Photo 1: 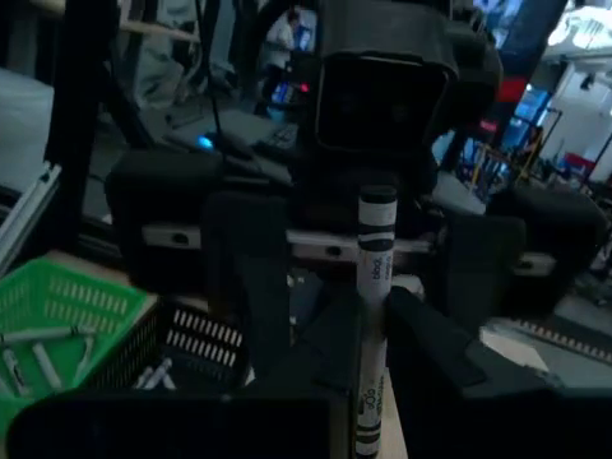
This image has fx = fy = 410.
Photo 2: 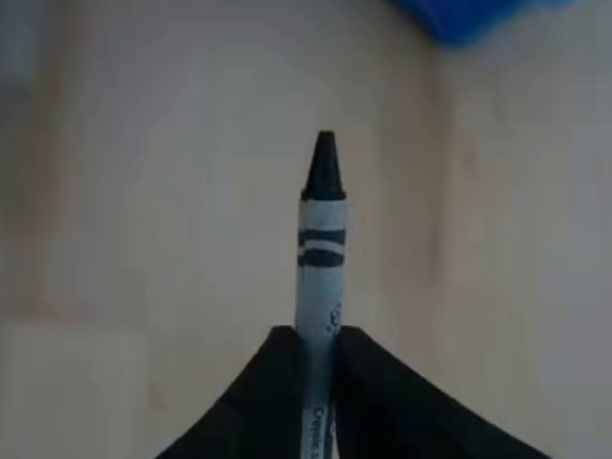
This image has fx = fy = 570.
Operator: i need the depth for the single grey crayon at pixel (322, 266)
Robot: 9.7 cm
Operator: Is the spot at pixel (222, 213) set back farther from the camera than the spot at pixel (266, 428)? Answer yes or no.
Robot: yes
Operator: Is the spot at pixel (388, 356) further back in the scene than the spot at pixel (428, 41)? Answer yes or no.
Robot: no
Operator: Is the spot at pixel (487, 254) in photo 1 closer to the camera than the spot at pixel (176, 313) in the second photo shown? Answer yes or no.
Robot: yes
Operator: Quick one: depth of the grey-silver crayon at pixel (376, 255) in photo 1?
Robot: 9.5 cm
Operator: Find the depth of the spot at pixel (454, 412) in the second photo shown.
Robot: 7.2 cm
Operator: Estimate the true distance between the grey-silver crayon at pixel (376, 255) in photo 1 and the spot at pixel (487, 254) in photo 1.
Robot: 6.9 cm
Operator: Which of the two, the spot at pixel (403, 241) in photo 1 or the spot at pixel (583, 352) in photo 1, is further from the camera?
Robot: the spot at pixel (583, 352) in photo 1
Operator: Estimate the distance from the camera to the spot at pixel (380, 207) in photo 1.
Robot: 9.2 cm
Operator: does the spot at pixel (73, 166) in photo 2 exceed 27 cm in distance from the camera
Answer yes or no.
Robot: no
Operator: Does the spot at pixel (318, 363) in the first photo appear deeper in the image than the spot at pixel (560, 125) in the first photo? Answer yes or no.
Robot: no
